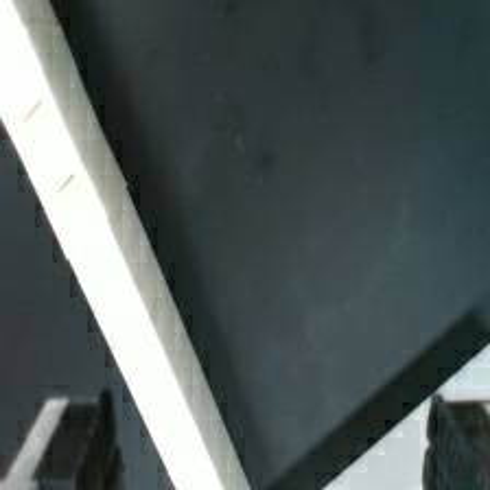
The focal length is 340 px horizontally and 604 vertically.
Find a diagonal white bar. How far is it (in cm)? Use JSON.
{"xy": [121, 263], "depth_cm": 15.3}
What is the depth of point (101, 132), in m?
0.170
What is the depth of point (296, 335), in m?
0.198
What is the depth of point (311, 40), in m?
0.168
